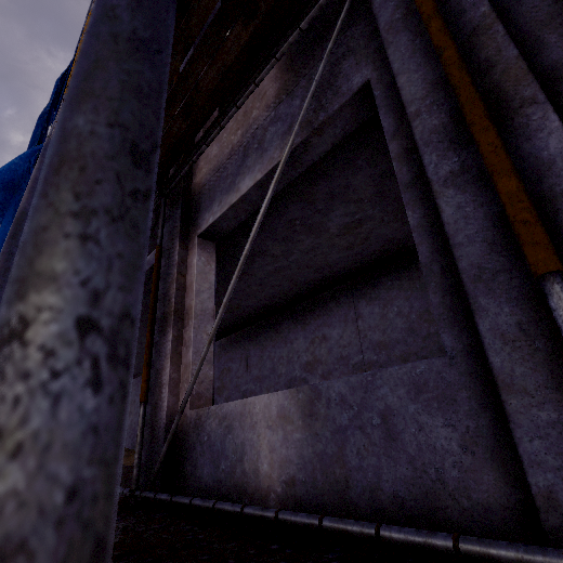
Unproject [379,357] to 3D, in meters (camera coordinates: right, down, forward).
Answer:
(1.88, 1.45, 6.75)

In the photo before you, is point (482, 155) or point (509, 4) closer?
point (482, 155)

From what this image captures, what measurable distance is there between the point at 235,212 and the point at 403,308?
3.92 metres

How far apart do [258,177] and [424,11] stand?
216 centimetres

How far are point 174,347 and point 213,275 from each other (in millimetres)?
1046

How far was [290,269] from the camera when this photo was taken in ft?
22.8

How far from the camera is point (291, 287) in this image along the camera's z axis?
25.7ft

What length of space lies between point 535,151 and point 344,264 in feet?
17.7

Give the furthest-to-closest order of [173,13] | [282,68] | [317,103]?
[282,68]
[317,103]
[173,13]

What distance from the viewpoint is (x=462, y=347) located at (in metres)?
1.78

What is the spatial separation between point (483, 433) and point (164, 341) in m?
3.65

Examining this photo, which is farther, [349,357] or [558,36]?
[349,357]

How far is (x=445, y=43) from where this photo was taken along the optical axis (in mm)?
1793

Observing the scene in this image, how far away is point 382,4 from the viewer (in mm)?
2551

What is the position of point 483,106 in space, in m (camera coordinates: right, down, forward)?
(0.95, -0.82, 1.59)

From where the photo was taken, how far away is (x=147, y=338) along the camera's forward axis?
168 inches

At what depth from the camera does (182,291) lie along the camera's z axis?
4547 mm

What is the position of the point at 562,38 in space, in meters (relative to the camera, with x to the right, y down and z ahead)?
(1.41, -1.23, 1.69)

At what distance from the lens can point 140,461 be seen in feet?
12.4

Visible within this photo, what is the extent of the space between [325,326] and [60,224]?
26.1 feet

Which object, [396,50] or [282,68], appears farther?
[282,68]

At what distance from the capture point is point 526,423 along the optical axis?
55.0 inches

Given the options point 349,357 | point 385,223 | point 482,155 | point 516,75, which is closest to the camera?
point 482,155
